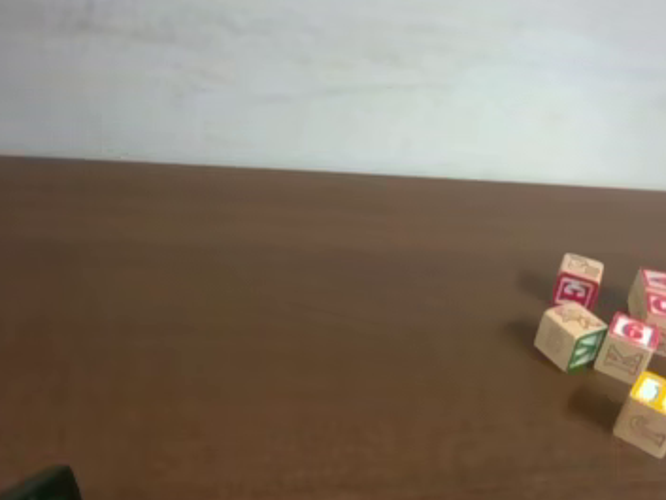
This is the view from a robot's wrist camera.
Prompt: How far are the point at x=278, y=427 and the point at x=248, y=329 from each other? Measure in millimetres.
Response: approximately 87 millimetres

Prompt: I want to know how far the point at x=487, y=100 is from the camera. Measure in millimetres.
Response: approximately 611 millimetres

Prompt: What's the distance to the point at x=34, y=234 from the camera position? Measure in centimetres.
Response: approximately 48.6 centimetres

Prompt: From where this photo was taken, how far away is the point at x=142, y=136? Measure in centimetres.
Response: approximately 61.2 centimetres

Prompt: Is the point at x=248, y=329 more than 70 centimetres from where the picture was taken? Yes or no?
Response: no

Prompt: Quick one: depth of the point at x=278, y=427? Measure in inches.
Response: approximately 13.1 inches

